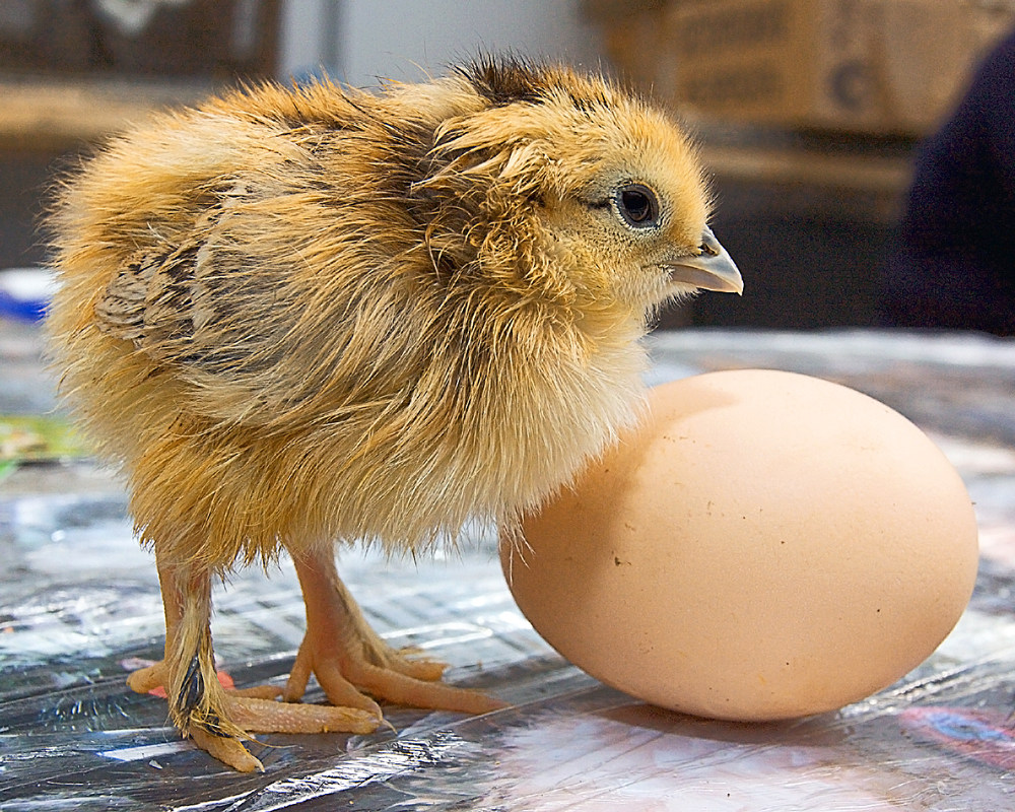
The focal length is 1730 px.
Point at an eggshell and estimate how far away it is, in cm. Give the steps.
Position in the image: (753, 552)
Opposite edges: (510, 581), (972, 520)
Size in pixels = √((972 − 510)² + (581 − 520)²) = 466 px
Actual size ≈ 5.6 cm
Distance = focal length × actual size / size in pixels = 1730 × 5.6 / 466 = 20.8 cm
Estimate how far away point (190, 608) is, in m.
0.207
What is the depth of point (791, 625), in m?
0.204
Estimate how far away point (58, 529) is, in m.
0.291
